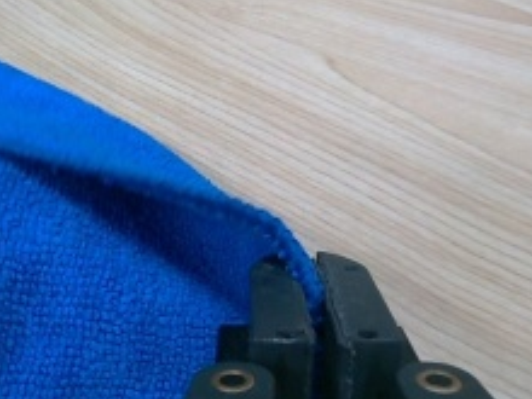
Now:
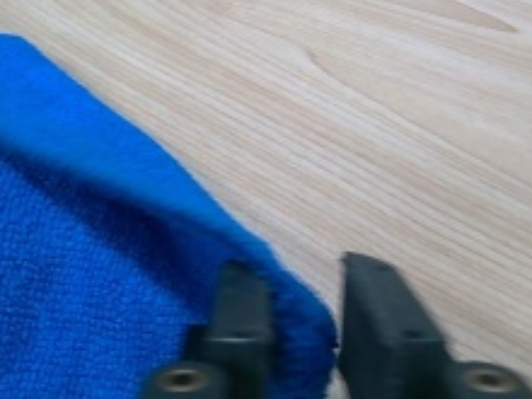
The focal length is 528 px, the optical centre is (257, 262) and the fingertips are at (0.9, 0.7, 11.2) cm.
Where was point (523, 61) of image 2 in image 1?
out of view
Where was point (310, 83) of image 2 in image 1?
[330, 92]
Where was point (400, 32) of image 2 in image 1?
[426, 33]
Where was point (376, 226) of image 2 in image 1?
[410, 250]
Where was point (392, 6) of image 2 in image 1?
[416, 5]
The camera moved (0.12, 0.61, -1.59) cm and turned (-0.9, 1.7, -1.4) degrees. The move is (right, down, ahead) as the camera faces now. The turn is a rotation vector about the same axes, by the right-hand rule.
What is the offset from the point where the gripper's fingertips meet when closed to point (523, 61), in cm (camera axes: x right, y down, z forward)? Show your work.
In image 1: out of view, so can't triangulate
Estimated depth ≈ 18.0 cm
Right of the camera = (x - centre x) · depth / focal length = (523 - 257) · 18.0 / 528 = 9.1 cm
Down from the camera = (y - centre y) · depth / focal length = (61 - 262) · 18.0 / 528 = -6.9 cm
From the fingertips = (right, down, depth) - fingertips = (9.1, -6.9, 18.0) - (0.9, 0.7, 11.2) = (8.2, -7.6, 6.8) cm
Is that point where the fingertips would close? no
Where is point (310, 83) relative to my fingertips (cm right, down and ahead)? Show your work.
In image 1: (330, 92)
Lens distortion: small
Corrected for the turn = (330, 92) rotated by (0.9, -1.7, 1.4) degrees = (319, 85)
Parallax in x = 319 - 310 = 9 px, too small to triangulate
Estimated depth ≈ 18.0 cm
Right of the camera = (x - centre x) · depth / focal length = (310 - 257) · 18.0 / 528 = 1.8 cm
Down from the camera = (y - centre y) · depth / focal length = (83 - 262) · 18.0 / 528 = -6.1 cm
From the fingertips = (right, down, depth) - fingertips = (1.8, -6.1, 18.0) - (0.9, 0.7, 11.2) = (0.9, -6.8, 6.8) cm
Is that point where the fingertips would close? no
